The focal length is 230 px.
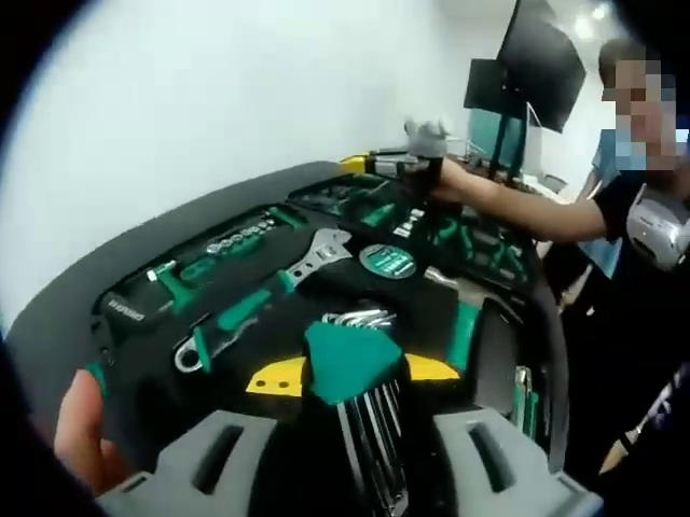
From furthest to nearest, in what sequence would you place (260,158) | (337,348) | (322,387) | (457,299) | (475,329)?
(260,158) → (457,299) → (475,329) → (337,348) → (322,387)

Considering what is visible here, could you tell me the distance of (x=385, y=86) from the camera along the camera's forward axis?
0.85 meters

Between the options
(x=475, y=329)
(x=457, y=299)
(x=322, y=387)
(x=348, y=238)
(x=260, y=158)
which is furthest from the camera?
(x=260, y=158)

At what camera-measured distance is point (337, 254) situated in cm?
21.3

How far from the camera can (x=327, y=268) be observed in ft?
0.64

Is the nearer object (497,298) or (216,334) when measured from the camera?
(216,334)

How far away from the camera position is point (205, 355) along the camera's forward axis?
109 millimetres

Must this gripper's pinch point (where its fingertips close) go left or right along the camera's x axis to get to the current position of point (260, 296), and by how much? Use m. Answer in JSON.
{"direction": "left", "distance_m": 0.062}

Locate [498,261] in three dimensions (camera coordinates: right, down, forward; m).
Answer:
(0.187, 0.004, 0.244)

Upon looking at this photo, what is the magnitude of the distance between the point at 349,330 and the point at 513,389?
0.12 metres

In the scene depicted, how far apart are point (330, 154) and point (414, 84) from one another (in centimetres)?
86.7

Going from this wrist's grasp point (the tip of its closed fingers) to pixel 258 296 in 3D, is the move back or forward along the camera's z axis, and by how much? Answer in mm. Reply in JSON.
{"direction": "forward", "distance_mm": 32}

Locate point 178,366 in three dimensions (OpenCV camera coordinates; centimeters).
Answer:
(-10.3, 6.5, 9.7)

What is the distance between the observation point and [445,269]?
214 mm

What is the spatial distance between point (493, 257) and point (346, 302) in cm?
20.5

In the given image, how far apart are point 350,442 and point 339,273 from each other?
13.3 cm

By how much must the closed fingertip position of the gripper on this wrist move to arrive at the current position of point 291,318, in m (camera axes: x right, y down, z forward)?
(-0.036, -0.010, 0.021)

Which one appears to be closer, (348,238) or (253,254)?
(253,254)

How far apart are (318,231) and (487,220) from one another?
0.31 m

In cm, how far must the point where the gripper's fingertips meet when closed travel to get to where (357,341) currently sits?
0.7

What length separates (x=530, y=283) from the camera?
0.21m

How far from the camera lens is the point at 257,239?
224 millimetres

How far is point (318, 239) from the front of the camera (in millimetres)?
232

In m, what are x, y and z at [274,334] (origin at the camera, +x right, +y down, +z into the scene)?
(-0.047, 0.048, 0.133)

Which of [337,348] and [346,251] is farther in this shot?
[346,251]

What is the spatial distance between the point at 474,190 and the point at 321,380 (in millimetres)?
390

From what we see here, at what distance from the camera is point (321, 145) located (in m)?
0.71
